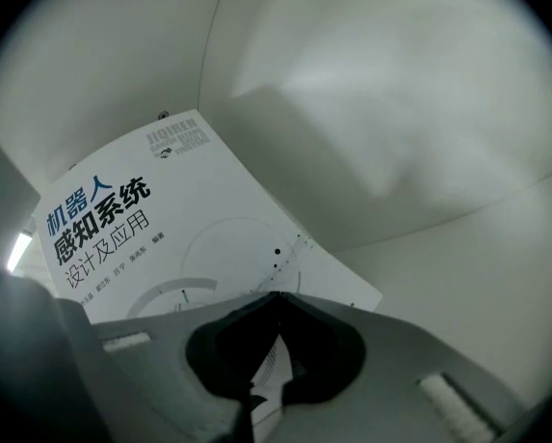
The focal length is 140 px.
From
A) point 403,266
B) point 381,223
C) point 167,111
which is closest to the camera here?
point 403,266

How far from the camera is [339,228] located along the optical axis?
0.519 ft

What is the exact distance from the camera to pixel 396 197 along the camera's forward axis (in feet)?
0.341

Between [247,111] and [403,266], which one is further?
[247,111]

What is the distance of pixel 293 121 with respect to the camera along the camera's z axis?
11.3 centimetres

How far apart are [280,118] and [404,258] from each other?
0.169 m

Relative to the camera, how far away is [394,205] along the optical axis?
0.353 ft

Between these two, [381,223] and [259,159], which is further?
[259,159]

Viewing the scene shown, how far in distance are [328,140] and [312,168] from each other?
1.18 inches

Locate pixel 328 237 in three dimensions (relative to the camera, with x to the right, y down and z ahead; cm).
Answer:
(6.5, 2.0, 17.6)

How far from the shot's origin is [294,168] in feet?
0.475

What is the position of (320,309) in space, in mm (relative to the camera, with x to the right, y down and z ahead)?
(27, 53, 78)

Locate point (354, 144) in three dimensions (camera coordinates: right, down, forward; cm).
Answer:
(6.3, -6.2, 10.2)

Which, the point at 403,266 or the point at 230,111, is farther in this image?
the point at 230,111

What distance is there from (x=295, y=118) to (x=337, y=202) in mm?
88

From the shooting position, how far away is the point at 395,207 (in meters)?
0.108

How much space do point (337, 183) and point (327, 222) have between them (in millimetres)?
51

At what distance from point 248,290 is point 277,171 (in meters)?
0.125

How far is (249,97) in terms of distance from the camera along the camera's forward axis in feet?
0.381

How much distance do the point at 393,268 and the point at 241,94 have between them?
0.223 meters

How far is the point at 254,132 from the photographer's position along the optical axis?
0.142m

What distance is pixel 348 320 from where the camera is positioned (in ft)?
0.209

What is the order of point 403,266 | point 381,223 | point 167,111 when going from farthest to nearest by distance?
point 167,111, point 381,223, point 403,266
